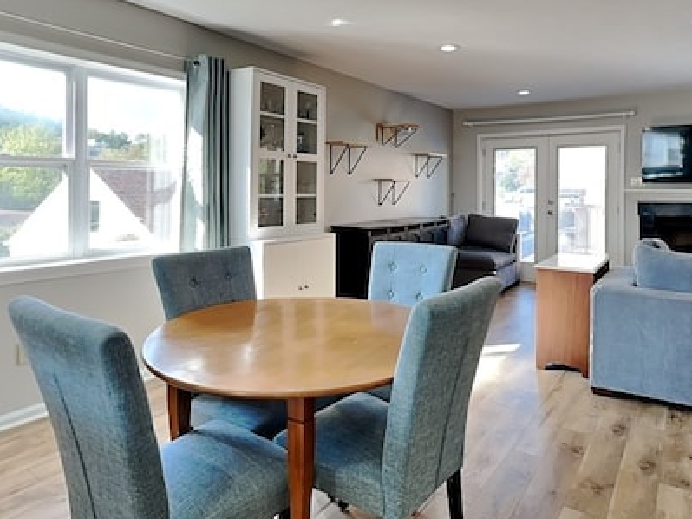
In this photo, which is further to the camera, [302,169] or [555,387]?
[302,169]

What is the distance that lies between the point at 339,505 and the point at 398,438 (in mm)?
858

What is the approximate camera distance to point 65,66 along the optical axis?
312cm

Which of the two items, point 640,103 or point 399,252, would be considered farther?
point 640,103

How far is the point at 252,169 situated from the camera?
373 centimetres

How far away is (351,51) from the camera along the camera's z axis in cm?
429

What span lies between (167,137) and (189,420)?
90.0 inches

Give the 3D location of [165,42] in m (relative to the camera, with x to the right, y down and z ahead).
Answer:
(-1.11, -1.34, 3.49)

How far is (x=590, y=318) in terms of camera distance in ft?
11.0

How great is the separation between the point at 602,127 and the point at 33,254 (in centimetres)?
584

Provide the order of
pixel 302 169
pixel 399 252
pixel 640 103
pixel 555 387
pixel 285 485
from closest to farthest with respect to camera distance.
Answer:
pixel 285 485, pixel 399 252, pixel 555 387, pixel 302 169, pixel 640 103

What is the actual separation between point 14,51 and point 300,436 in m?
2.55

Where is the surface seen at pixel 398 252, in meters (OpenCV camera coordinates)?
(0.25, -0.03, 2.63)

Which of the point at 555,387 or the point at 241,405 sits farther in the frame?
the point at 555,387

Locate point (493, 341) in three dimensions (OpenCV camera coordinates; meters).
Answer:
(1.17, 0.64, 4.34)

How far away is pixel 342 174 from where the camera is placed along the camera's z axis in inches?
210

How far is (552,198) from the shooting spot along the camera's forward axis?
6.75 metres

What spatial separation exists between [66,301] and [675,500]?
119 inches

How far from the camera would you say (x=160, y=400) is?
3275 mm

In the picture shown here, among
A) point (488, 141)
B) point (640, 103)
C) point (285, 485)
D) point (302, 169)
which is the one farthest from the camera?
point (488, 141)

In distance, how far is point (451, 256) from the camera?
2444 millimetres

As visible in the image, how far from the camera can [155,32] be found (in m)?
3.43

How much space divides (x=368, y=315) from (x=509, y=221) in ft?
15.4
